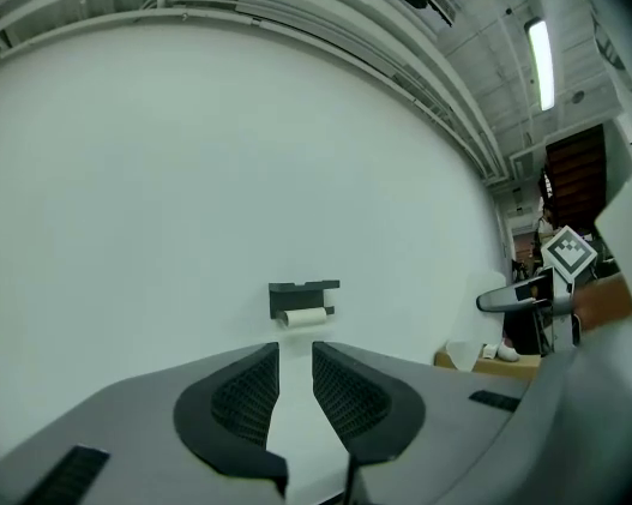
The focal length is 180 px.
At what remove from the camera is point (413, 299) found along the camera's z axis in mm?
813

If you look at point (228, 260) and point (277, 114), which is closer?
point (228, 260)

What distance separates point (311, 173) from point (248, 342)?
57.9 centimetres

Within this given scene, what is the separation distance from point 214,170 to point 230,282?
12.78 inches

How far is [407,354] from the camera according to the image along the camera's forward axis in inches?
29.41

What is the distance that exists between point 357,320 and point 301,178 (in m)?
0.538

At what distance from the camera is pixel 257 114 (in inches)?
21.52

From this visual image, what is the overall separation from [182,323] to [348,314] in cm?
50.2

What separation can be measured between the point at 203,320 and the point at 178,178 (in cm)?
39.2

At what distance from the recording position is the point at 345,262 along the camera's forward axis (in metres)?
0.628

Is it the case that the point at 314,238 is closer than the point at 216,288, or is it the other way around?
the point at 216,288

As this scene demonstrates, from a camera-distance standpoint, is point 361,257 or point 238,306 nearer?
point 238,306

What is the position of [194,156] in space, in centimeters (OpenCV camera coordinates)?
(-34.6, -28.4, 42.2)

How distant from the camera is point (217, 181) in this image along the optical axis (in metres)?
0.449

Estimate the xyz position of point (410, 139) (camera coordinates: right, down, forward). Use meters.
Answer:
(0.702, -0.815, 1.134)

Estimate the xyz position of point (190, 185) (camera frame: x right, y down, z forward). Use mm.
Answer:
(-339, -187, 408)

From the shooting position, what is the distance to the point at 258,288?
0.465 m

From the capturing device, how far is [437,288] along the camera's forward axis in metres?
0.956

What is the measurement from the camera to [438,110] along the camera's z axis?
4.701 feet

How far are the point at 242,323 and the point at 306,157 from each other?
0.588 meters

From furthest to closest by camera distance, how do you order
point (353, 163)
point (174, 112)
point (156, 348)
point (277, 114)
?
point (353, 163)
point (277, 114)
point (174, 112)
point (156, 348)

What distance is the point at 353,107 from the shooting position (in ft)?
2.791

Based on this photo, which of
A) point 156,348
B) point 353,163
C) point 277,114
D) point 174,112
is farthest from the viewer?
point 353,163
